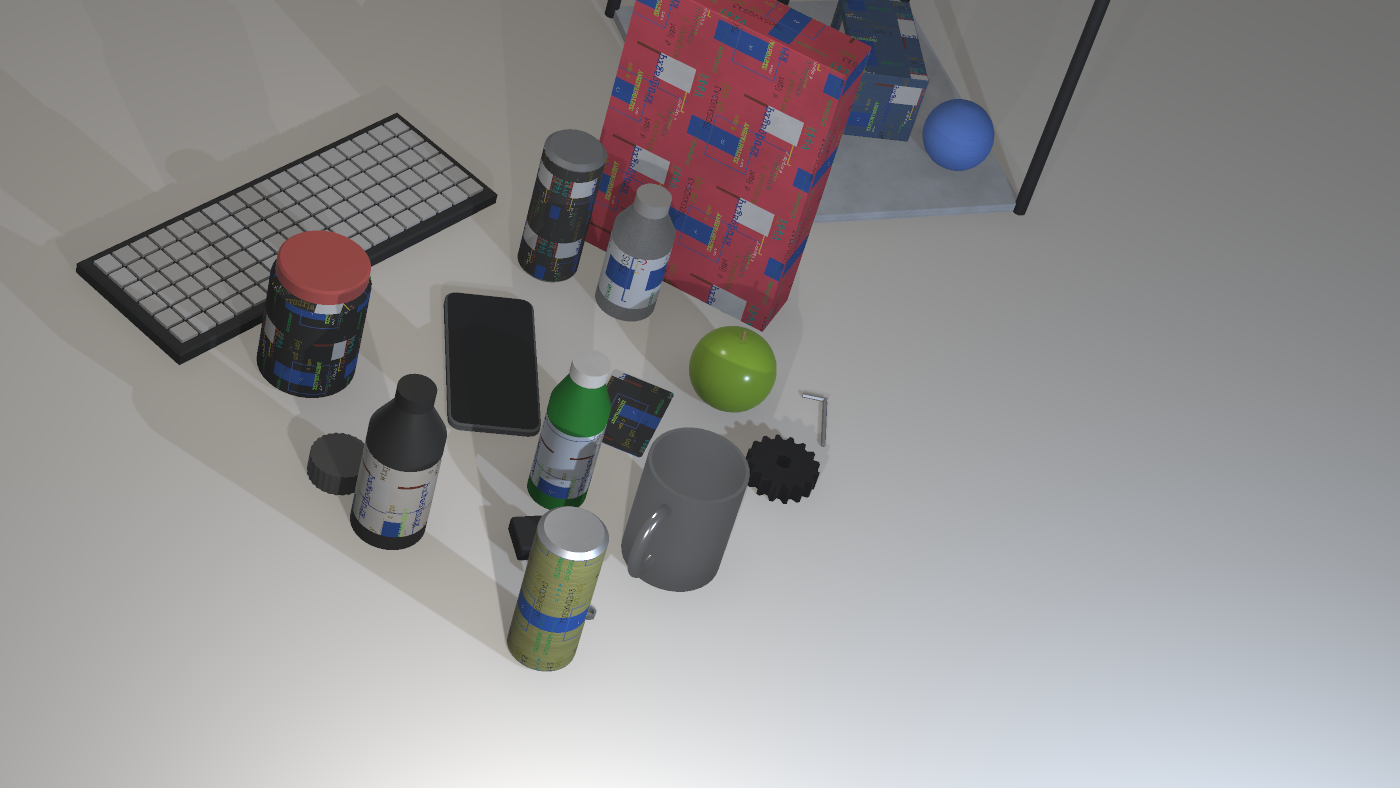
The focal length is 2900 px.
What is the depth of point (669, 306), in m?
2.500
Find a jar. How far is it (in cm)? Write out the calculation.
Position in the image: (314, 314)
Edge pixels: (301, 396), (328, 232)
Span in pixels = sqrt((328 - 301)^2 + (396 - 232)^2) = 166 px
Physical span: about 13.4 cm
Depth = focal length * physical span / span in pixels = 2900 * 13.4 / 166 = 234.1 cm
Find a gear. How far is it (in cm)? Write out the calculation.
Position in the image: (782, 469)
Edge pixels: (749, 469), (817, 469)
Span in pixels = 817 - 749 = 68 px
Physical span: about 5.7 cm
Depth = focal length * physical span / span in pixels = 2900 * 5.7 / 68 = 243.1 cm
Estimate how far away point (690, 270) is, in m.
2.499
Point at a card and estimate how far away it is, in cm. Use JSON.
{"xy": [634, 412], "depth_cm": 239.6}
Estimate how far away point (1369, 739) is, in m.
2.320
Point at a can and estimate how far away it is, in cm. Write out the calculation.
Position in the image: (557, 588)
Edge pixels: (523, 579), (591, 598)
Span in pixels = sqrt((591 - 523)^2 + (598 - 579)^2) = 71 px
Physical span: about 5.1 cm
Depth = focal length * physical span / span in pixels = 2900 * 5.1 / 71 = 208.3 cm
